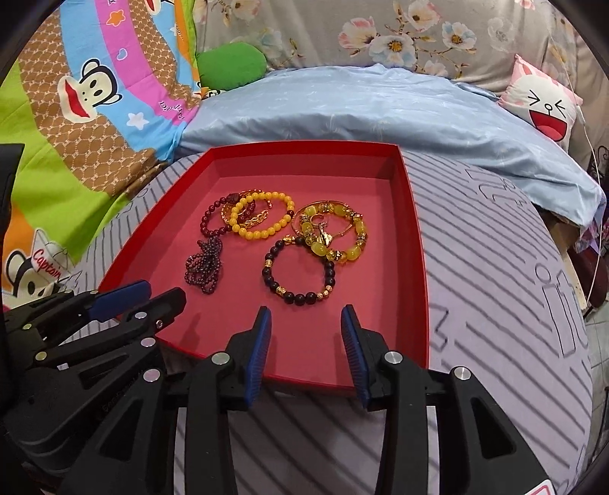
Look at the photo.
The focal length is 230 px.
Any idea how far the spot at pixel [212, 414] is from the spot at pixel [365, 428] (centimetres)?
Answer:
In the real scene, the spot at pixel [212, 414] and the spot at pixel [365, 428] are separated by 10.6 cm, point to point.
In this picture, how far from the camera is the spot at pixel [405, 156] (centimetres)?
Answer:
The z-distance from the camera to the spot at pixel [405, 156] is 30.7 cm.
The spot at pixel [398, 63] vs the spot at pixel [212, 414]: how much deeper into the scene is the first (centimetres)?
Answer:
The depth of the spot at pixel [398, 63] exceeds that of the spot at pixel [212, 414] by 71.7 cm.
